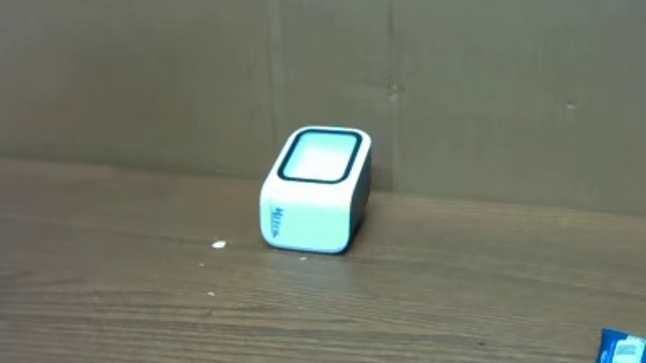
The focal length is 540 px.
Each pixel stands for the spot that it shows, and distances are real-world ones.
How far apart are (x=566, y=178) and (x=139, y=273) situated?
1.438 ft

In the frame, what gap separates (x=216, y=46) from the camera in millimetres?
672

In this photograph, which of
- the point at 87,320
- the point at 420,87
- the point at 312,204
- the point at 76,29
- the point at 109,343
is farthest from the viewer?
the point at 76,29

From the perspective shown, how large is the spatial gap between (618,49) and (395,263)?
303mm

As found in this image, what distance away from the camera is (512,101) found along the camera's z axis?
559mm

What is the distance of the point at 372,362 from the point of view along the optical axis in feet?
1.220

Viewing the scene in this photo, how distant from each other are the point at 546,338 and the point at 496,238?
15.9 centimetres

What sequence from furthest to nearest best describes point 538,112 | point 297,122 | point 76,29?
point 76,29 > point 297,122 > point 538,112

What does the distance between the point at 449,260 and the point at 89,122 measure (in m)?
0.538

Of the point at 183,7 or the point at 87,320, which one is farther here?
the point at 183,7

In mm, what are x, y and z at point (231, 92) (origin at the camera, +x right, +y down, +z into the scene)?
(-106, -106, 685)

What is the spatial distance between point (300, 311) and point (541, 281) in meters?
0.207

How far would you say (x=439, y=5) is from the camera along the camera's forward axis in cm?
55.7

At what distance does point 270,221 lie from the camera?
0.526 m

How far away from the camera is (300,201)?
50.9 centimetres

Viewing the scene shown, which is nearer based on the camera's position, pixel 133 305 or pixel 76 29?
pixel 133 305

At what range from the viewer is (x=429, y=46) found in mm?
575

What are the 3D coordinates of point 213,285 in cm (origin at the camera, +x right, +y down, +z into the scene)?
(-9.3, 9.0, 48.3)

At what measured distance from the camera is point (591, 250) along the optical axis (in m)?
0.489

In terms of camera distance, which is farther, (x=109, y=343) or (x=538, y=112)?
(x=538, y=112)

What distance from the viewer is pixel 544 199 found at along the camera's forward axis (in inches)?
22.75

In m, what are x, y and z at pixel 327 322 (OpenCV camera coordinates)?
(0.004, 0.109, 0.420)

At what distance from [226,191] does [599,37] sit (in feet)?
1.473
